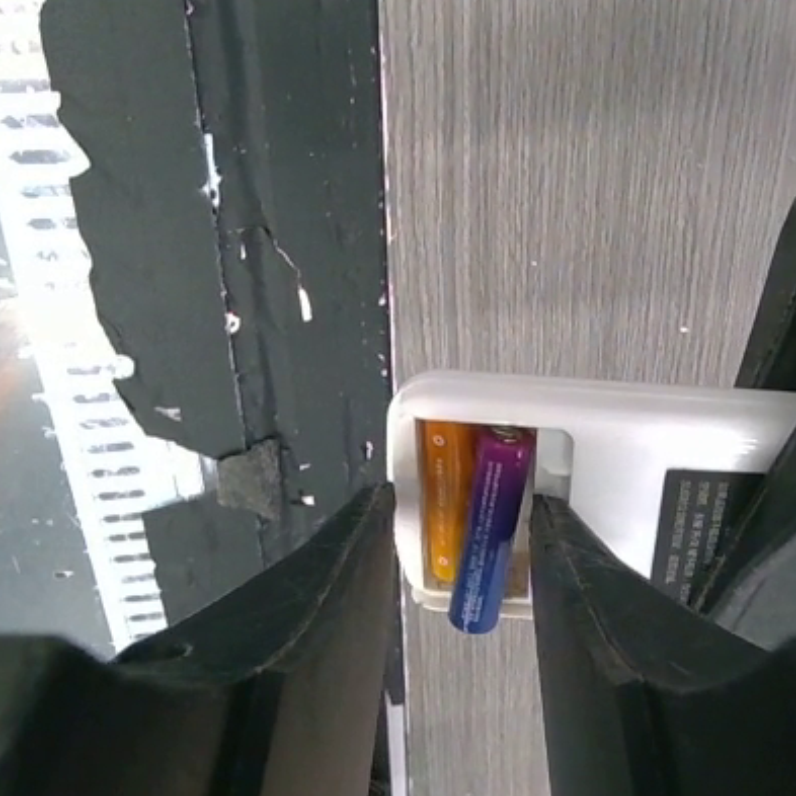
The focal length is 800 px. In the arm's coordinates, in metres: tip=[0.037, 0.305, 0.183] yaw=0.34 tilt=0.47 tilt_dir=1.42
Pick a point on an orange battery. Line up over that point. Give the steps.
Orange battery: pixel (446, 442)
Going straight down, the gripper lands at: (460, 502)
Offset right in the picture ≈ -0.003 m
Offset up in the picture ≈ 0.014 m
Picture right, in the arm's axes = (cos(yaw), sin(yaw)) = (cos(0.34), sin(0.34)) = (0.943, 0.333)
Picture up, in the arm's axes = (-sin(yaw), cos(yaw)) = (-0.333, 0.943)
Move = offset right * picture right + offset up * picture up = -0.003 * (0.943, 0.333) + 0.014 * (-0.333, 0.943) = (-0.007, 0.012) m
Target = tip + move = (0.037, 0.305) + (-0.007, 0.012) = (0.030, 0.317) m
Length of the move = sqrt((-0.007)^2 + 0.012^2) = 0.014 m
Already lined up (within 0.02 m)? 0.014 < 0.02, so yes
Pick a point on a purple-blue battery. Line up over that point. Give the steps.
Purple-blue battery: pixel (505, 448)
Going straight down, the gripper lands at: (460, 502)
Offset right in the picture ≈ 0.006 m
Offset up in the picture ≈ 0.015 m
Picture right, in the arm's axes = (cos(yaw), sin(yaw)) = (cos(0.34), sin(0.34)) = (0.943, 0.333)
Picture up, in the arm's axes = (-sin(yaw), cos(yaw)) = (-0.333, 0.943)
Move = offset right * picture right + offset up * picture up = 0.006 * (0.943, 0.333) + 0.015 * (-0.333, 0.943) = (0.001, 0.016) m
Target = tip + move = (0.037, 0.305) + (0.001, 0.016) = (0.038, 0.321) m
Length of the move = sqrt(0.001^2 + 0.016^2) = 0.016 m
Already lined up (within 0.02 m)? 0.016 < 0.02, so yes
